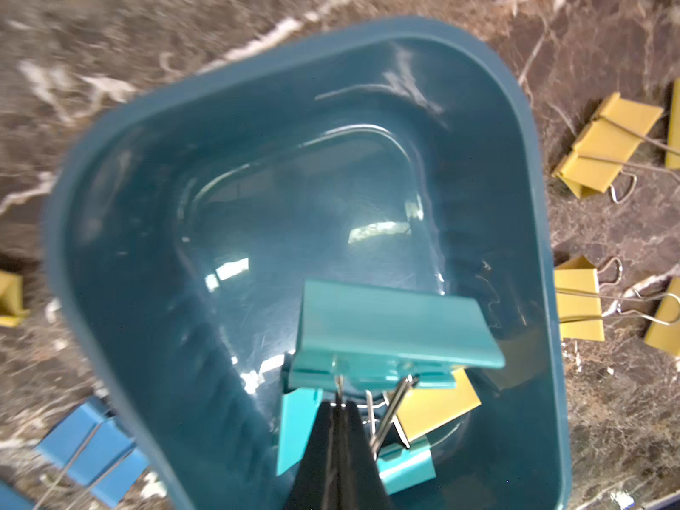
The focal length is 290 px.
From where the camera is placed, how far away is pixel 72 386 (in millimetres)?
157

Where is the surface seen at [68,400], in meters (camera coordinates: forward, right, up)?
(0.158, -0.152, -0.077)

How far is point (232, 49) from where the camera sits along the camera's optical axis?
0.135 meters

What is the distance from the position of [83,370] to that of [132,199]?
0.115 m

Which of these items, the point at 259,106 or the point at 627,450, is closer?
the point at 259,106

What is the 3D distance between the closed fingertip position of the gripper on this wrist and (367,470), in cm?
3.1

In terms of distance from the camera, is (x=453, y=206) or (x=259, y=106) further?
(x=453, y=206)

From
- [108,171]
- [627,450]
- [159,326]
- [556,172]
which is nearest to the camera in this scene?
[108,171]

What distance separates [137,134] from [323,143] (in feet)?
0.276

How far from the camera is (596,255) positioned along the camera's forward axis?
197mm

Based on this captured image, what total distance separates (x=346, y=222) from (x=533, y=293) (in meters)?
0.093

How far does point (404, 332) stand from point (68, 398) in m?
0.198

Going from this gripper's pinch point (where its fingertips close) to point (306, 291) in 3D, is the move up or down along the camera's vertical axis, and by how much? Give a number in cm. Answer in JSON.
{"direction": "up", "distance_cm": 4.2}

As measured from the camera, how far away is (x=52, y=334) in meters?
0.149

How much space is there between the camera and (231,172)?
143 mm

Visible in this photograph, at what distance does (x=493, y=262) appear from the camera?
0.138m

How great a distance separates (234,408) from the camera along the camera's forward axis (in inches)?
6.19

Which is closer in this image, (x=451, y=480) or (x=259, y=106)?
(x=259, y=106)

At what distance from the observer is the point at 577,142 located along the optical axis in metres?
0.170

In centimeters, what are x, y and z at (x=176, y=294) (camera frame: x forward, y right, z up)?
(13.4, -7.7, -1.8)

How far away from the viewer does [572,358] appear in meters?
0.215

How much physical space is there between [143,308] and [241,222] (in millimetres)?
58

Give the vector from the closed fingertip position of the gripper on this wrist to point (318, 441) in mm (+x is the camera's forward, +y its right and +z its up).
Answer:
(-24, -5, 7)

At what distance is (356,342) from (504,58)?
173 mm

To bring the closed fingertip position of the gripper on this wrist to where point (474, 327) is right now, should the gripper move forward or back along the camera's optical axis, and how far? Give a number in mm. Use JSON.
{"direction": "back", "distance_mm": 20}

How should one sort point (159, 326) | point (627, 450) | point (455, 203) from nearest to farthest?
1. point (159, 326)
2. point (455, 203)
3. point (627, 450)

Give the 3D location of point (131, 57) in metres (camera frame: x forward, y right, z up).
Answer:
(0.129, -0.095, 0.084)
